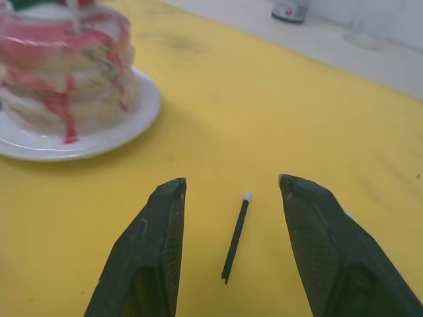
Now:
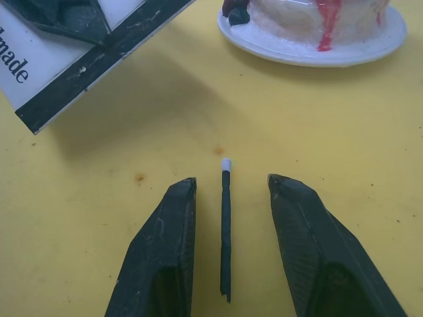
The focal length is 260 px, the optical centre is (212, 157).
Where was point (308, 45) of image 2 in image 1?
[56, 139]
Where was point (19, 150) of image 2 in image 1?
out of view
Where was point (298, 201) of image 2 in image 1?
on the gripper
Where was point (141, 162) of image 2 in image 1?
out of view
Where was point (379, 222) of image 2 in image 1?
out of view
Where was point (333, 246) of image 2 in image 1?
on the gripper
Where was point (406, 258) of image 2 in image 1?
out of view
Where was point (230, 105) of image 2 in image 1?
out of view
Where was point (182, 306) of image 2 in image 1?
on the gripper
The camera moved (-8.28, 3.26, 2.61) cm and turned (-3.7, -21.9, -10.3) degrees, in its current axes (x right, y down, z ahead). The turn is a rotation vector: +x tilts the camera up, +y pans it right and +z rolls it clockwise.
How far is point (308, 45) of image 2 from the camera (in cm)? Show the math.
In image 1: (56, 139)
Lens distortion: small
With the camera's turn undone = (56, 139) rotated by (3.7, 21.9, 10.3) degrees = (176, 109)
Shift in x = 176 - 308 = -132 px
Pixels from centre = 176 - 212 = -36 px
Depth = (focal length · move right - pixels from centre · move ahead) / shift = (260 · (-8.28) - (-36) · 2.61) / (-132) = (-2152.8 - (-93.96)) / (-132) = -2058.84 / (-132) = 15.6 cm
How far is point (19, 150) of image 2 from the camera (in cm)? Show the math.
In image 1: out of view, so can't triangulate
Depth by eye ≈ 12.3 cm
